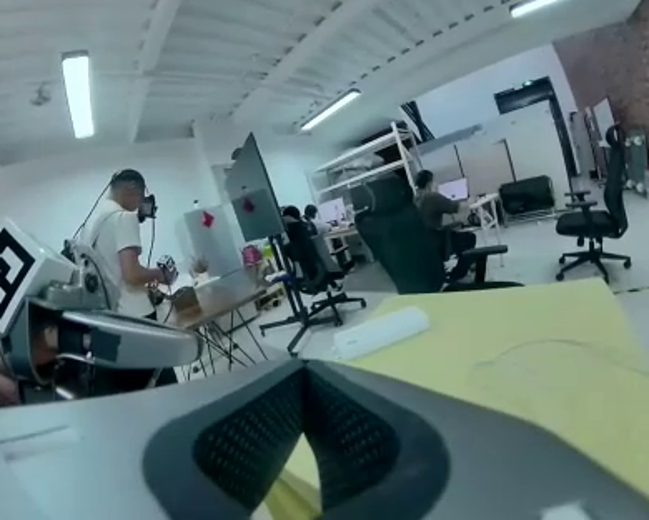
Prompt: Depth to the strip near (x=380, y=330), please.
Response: The strip near (x=380, y=330) sits about 0.57m away.

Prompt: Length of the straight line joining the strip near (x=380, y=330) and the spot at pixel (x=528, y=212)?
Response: ~4.21m

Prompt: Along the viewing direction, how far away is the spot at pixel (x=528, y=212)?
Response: I'd say 3.31m.

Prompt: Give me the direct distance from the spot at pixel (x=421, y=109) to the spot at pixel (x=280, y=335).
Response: Roughly 6.72m.

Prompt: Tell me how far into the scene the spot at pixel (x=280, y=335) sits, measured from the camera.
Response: 2.46m.

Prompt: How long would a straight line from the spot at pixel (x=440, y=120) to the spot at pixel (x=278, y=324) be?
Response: Around 6.69m, point to point.

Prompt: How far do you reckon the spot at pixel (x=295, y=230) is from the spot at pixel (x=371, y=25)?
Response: Around 2.44m.

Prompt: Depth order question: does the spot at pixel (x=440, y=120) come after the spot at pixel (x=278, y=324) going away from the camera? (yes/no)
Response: yes

